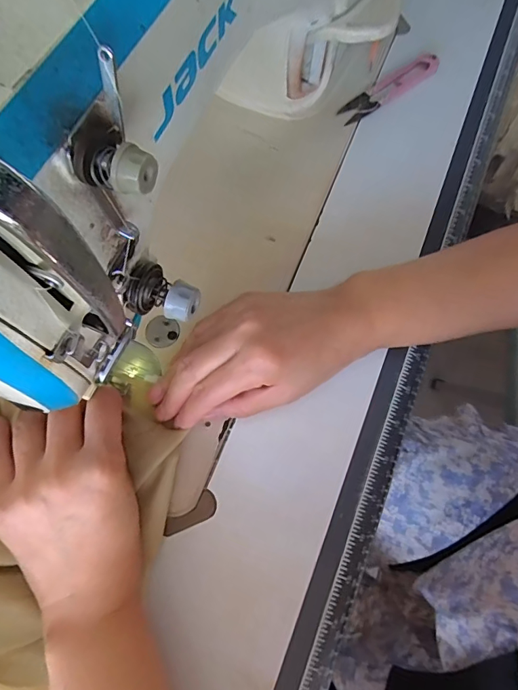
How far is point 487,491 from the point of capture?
0.42m

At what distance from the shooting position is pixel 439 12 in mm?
413

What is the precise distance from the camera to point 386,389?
0.32 meters

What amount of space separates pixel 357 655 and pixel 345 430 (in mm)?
275

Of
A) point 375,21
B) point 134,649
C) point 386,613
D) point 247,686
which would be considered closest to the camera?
point 134,649

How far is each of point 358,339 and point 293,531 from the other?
0.422ft

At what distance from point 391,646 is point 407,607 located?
115 mm

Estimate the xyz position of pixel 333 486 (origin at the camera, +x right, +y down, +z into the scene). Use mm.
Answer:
(50, 94, 305)

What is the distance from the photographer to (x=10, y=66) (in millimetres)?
126

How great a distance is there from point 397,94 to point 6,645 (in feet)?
1.54

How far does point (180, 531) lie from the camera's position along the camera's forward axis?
290 millimetres

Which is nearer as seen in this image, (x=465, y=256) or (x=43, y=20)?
(x=43, y=20)

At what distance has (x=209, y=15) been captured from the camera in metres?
0.18

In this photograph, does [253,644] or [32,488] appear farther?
[253,644]

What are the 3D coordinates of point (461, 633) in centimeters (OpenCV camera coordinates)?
(16.8, 23.9, 38.1)

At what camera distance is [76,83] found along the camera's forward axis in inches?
5.42

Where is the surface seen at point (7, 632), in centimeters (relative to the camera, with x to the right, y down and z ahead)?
(-12.9, 14.7, 23.5)

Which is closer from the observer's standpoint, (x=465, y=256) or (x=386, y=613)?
(x=465, y=256)

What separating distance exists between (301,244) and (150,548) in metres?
0.24

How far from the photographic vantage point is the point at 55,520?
232mm

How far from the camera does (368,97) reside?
39.6cm

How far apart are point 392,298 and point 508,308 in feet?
0.27

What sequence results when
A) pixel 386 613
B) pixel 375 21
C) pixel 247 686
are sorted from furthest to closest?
pixel 386 613 → pixel 375 21 → pixel 247 686
